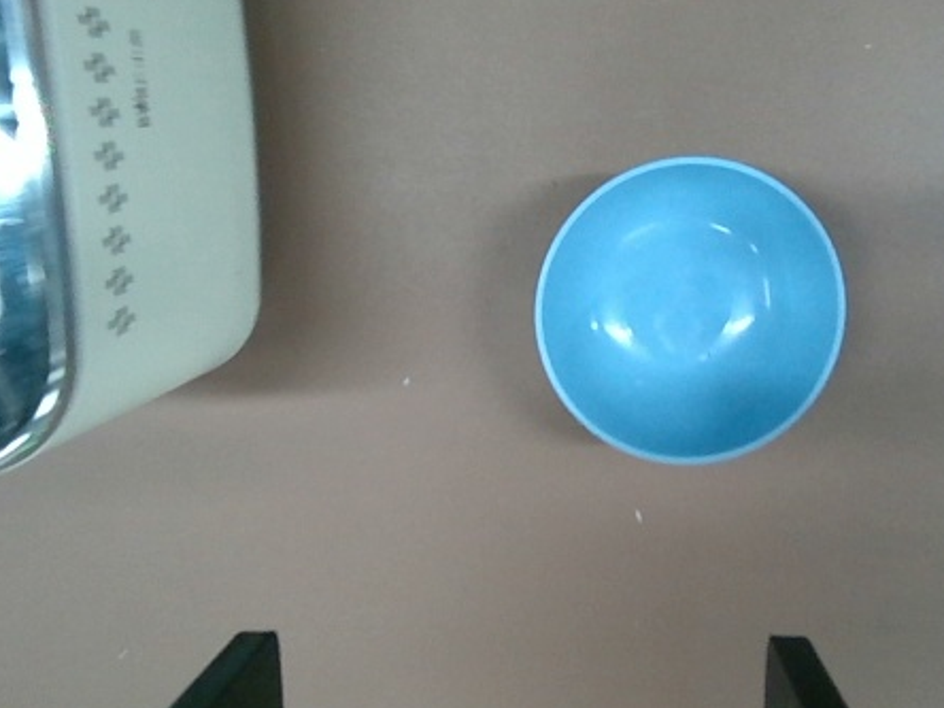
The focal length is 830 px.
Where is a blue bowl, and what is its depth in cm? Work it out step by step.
Pixel: (692, 294)
Edges: (536, 310), (845, 310)
Size in pixels = 845 − 536 = 309 px
Actual size ≈ 13.4 cm
Depth = focal length × actual size ÷ size in pixels = 830 × 13.4 ÷ 309 = 36.0 cm
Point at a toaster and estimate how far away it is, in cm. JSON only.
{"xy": [73, 220], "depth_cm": 24.0}
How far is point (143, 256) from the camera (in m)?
0.279
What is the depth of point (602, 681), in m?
0.455
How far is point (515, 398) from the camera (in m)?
0.422
